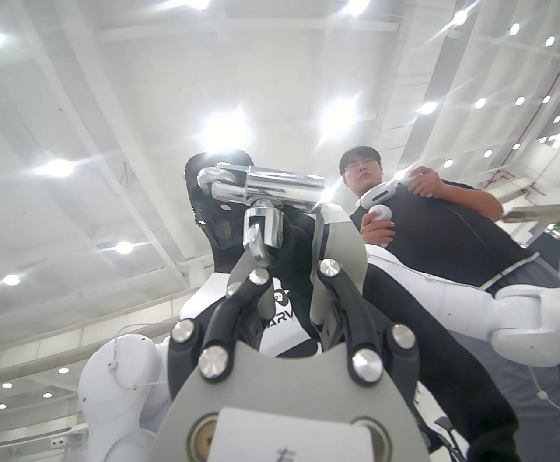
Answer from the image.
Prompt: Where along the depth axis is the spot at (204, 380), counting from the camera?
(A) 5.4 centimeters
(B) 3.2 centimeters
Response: A

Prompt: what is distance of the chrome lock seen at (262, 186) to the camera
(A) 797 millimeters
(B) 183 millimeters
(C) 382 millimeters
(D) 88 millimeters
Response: D

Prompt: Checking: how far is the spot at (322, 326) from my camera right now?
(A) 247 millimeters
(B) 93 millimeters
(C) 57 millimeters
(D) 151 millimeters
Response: B

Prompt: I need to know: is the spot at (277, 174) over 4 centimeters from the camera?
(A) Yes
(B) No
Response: A

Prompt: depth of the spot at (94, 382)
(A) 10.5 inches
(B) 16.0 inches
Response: A

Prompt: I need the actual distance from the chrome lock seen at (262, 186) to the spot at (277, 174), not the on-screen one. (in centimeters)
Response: 0.9 centimeters

